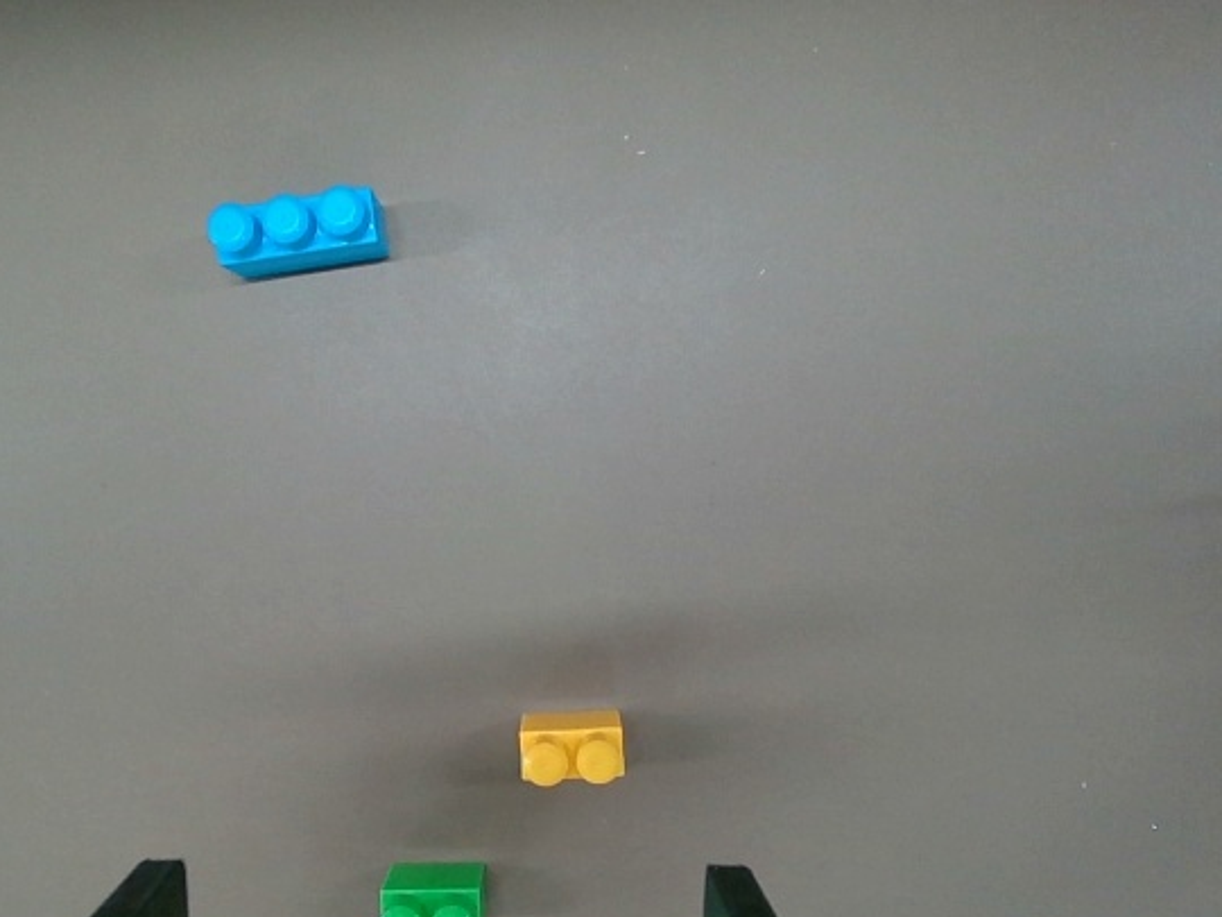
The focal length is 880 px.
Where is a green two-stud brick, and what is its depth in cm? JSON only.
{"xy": [435, 904], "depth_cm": 54.1}
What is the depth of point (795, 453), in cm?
53.8
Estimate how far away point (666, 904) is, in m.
0.584
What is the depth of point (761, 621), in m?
0.554
